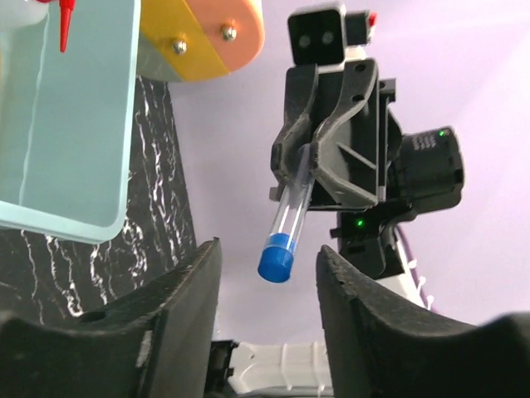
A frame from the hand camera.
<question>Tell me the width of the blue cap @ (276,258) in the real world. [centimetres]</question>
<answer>1.2</answer>
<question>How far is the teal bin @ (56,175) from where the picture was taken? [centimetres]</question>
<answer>33.8</answer>
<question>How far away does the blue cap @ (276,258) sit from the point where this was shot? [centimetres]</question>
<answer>13.3</answer>
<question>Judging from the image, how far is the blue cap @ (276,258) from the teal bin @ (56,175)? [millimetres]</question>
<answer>294</answer>
